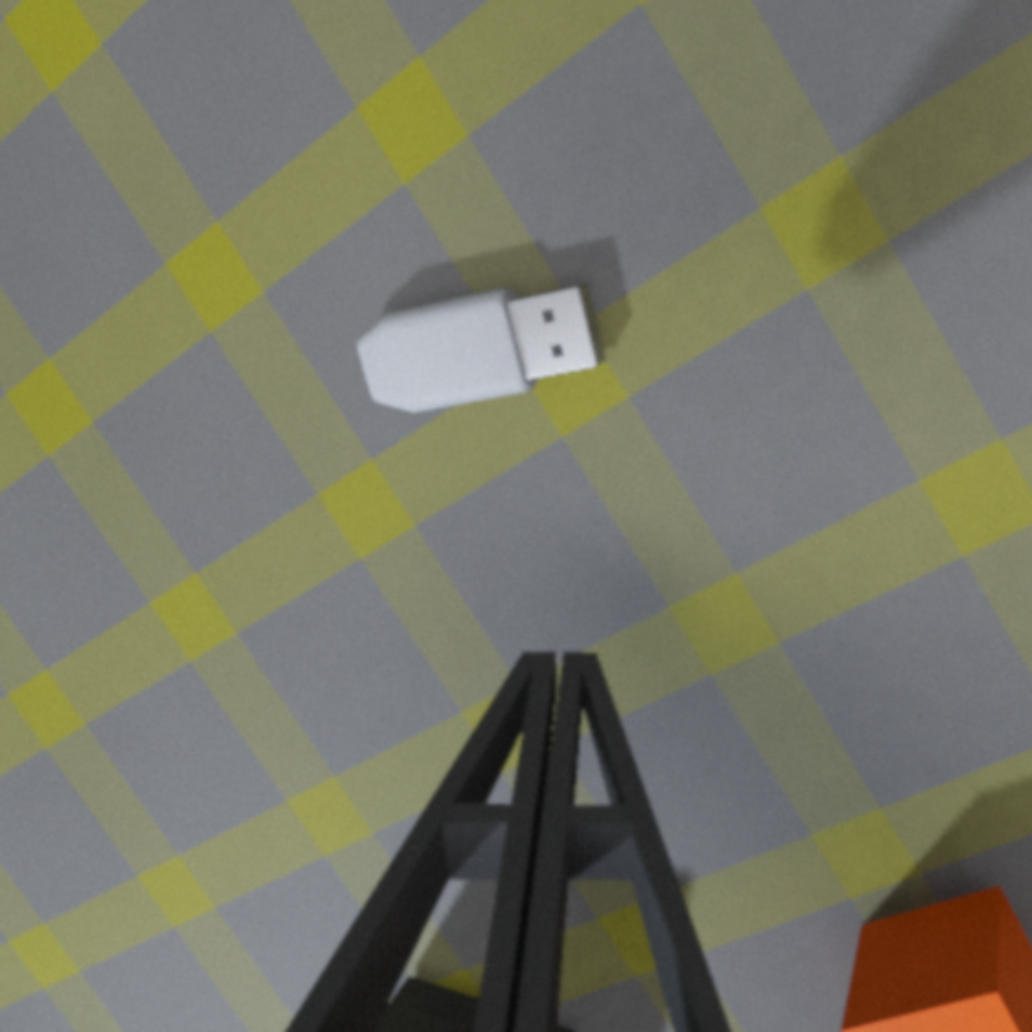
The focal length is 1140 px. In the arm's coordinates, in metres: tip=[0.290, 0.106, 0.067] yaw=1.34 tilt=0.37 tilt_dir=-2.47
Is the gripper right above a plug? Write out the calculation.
Plug: pixel (479, 347)
Where the gripper would land: (656, 556)
Gap right in the image ≈ -0.026 m
Gap up in the image ≈ 0.034 m
Image right, in the arm's axes = (cos(yaw), sin(yaw)) = (cos(1.34), sin(1.34)) = (0.229, 0.973)
Image up, in the arm's axes = (-sin(yaw), cos(yaw)) = (-0.973, 0.229)
Move = gap right × image right + gap up × image up = -0.026 × (0.229, 0.973) + 0.034 × (-0.973, 0.229) = (-0.039, -0.018) m
Target = tip + move = (0.290, 0.106) + (-0.039, -0.018) = (0.251, 0.088) m
Length of the move = √((-0.039)² + (-0.018)²) = 0.043 m
Lined up (within 0.02 m)? 0.043 ≥ 0.02, so no
